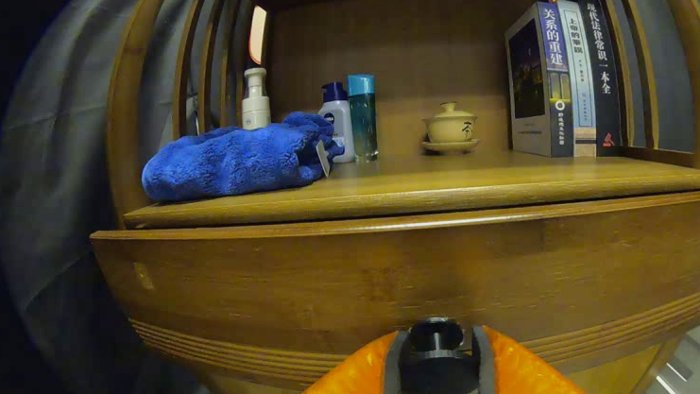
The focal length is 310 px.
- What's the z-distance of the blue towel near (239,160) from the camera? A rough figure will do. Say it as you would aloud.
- Two hundred thirty-five millimetres.
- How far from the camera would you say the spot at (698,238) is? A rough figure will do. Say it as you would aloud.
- One hundred two millimetres.
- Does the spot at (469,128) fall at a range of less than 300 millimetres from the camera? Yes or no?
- No.
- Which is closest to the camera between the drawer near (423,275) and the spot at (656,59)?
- The drawer near (423,275).
